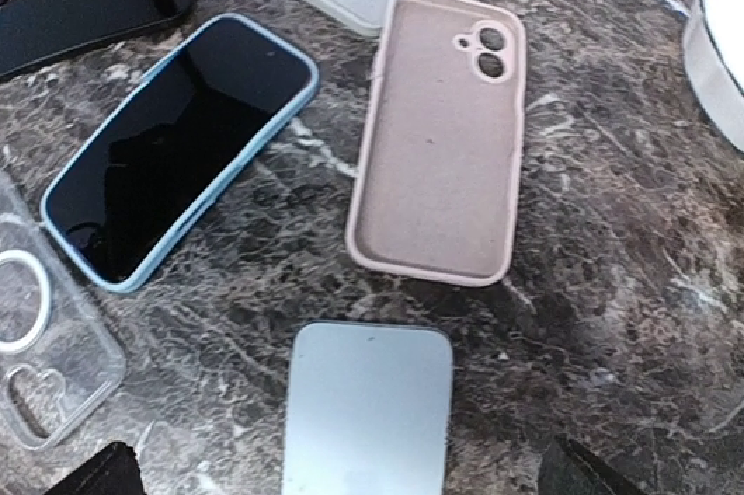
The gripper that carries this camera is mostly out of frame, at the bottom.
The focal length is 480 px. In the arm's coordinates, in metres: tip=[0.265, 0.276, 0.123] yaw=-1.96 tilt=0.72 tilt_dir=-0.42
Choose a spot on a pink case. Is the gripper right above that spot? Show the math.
Pink case: at (435, 190)
Going straight down, the gripper lands at: (336, 420)
Gap right in the image ≈ 0.046 m
Gap up in the image ≈ 0.104 m
Image right, in the arm's axes = (cos(yaw), sin(yaw)) = (cos(-1.96), sin(-1.96)) = (-0.379, -0.925)
Image up, in the arm's axes = (-sin(yaw), cos(yaw)) = (0.925, -0.379)
Move = gap right × image right + gap up × image up = 0.046 × (-0.379, -0.925) + 0.104 × (0.925, -0.379) = (0.079, -0.082) m
New position = tip + move = (0.265, 0.276) + (0.079, -0.082) = (0.344, 0.194) m
Distance to move = √(0.079² + (-0.082)²) = 0.114 m
Lined up (within 0.02 m)? 0.114 ≥ 0.02, so no
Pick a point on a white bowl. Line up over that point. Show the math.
White bowl: at (741, 41)
Going straight down, the gripper lands at: (336, 420)
Gap right in the image ≈ 0.253 m
Gap up in the image ≈ 0.197 m
Image right, in the arm's axes = (cos(yaw), sin(yaw)) = (cos(-1.96), sin(-1.96)) = (-0.379, -0.925)
Image up, in the arm's axes = (-sin(yaw), cos(yaw)) = (0.925, -0.379)
Move = gap right × image right + gap up × image up = 0.253 × (-0.379, -0.925) + 0.197 × (0.925, -0.379) = (0.086, -0.309) m
New position = tip + move = (0.265, 0.276) + (0.086, -0.309) = (0.351, -0.033) m
Distance to move = √(0.086² + (-0.309)²) = 0.321 m
Lined up already (within 0.02 m)? 0.321 ≥ 0.02, so no
